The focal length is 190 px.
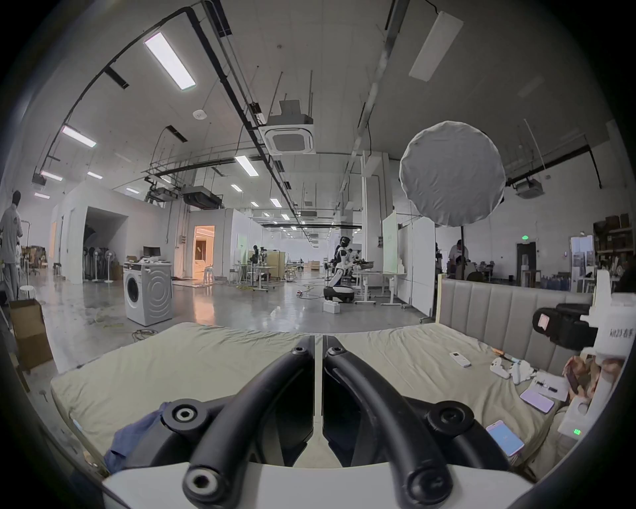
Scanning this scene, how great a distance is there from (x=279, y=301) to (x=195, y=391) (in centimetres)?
393.4

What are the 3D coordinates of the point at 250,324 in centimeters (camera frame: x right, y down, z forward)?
(-101.8, 103.5, 258.6)

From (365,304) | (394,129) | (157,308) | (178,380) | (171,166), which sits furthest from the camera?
(171,166)

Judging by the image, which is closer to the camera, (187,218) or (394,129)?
(394,129)

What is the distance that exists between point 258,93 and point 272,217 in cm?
509.8

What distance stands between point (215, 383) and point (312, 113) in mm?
6122

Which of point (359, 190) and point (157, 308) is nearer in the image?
point (157, 308)

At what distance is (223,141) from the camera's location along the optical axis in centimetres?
529.4

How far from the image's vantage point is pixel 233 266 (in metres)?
6.853

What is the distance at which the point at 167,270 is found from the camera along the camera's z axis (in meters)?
2.169

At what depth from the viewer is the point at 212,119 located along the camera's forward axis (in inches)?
164.41

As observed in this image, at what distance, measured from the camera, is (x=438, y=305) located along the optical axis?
1236 mm

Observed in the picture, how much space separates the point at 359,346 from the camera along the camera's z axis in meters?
0.969

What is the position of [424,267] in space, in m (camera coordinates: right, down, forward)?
(1.865, 0.216, 2.996)

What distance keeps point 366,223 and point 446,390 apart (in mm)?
6084

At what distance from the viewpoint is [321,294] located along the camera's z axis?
517.9cm

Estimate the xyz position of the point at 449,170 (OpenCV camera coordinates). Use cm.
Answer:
(93.0, -60.1, 104.4)

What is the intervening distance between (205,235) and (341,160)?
20.589 feet

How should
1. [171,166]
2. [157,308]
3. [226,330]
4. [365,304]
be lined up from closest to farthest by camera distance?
[226,330]
[157,308]
[365,304]
[171,166]

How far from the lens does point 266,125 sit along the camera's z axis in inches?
109.58

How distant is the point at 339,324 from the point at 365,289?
2.247 m

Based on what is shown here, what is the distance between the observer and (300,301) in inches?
170.84

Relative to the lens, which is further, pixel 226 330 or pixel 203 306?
pixel 203 306
